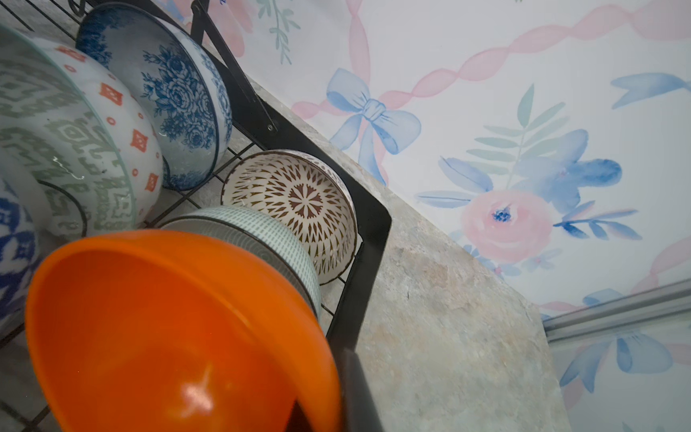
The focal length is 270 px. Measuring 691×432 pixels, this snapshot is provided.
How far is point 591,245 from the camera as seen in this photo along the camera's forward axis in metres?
0.426

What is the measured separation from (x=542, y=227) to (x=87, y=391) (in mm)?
521

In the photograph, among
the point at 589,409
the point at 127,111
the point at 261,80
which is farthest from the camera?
the point at 589,409

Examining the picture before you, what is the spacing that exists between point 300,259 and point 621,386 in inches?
22.46

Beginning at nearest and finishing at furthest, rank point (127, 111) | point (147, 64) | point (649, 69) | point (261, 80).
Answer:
point (127, 111) → point (147, 64) → point (649, 69) → point (261, 80)

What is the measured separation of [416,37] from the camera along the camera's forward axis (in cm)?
32.2

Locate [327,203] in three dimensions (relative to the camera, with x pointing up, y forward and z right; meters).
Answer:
(0.010, 0.242, -0.017)

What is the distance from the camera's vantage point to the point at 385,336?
11.54 inches

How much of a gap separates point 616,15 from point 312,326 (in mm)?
398

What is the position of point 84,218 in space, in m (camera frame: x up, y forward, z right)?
(-0.002, 0.168, -0.171)

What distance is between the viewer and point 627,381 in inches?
16.93

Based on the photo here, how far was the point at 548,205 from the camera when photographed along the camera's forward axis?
405 mm

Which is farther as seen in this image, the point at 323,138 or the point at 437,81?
the point at 323,138

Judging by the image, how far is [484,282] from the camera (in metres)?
0.461

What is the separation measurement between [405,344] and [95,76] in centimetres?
32.5

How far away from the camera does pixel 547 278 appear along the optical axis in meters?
0.483

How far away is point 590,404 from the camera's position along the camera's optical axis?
17.62 inches

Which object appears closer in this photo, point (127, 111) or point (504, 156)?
point (127, 111)

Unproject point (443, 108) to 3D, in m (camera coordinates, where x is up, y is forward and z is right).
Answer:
(0.133, 0.361, 0.128)

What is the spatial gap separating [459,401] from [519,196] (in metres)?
0.274

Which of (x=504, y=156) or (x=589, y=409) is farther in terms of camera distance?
(x=589, y=409)

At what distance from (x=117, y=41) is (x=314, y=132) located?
24.9cm

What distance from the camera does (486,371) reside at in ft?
1.167
